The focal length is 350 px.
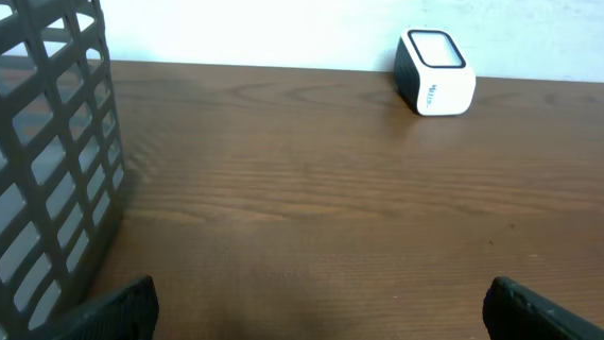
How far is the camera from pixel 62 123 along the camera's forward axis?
17.7 cm

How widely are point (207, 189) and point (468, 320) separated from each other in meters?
0.249

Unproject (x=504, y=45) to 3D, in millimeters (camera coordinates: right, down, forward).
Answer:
(358, -220, 590)

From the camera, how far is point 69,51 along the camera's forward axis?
7.04 inches

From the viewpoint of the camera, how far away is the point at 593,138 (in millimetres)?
477

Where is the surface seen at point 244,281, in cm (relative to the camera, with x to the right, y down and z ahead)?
(-4.3, 8.3, 25.9)

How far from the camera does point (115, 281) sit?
9.93 inches

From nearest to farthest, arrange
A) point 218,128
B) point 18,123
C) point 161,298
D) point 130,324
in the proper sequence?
point 130,324 < point 18,123 < point 161,298 < point 218,128

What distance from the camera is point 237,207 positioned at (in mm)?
319

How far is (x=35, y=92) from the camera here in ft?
0.506

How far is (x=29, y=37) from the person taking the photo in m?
0.148

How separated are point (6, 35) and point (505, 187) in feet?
1.371

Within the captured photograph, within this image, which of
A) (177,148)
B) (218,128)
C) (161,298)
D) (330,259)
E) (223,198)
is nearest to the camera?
(161,298)

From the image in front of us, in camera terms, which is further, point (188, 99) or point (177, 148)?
point (188, 99)

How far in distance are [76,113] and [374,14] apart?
1.537ft

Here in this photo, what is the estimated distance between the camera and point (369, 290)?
0.853 ft

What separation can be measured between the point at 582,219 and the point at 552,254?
78mm

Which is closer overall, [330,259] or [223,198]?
[330,259]

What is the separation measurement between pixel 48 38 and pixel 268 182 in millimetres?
214

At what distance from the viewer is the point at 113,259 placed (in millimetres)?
266

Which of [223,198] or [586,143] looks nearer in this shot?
[223,198]

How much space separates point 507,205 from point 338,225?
7.36 inches

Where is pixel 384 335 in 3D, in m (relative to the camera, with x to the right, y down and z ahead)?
(0.057, 0.114, 0.233)
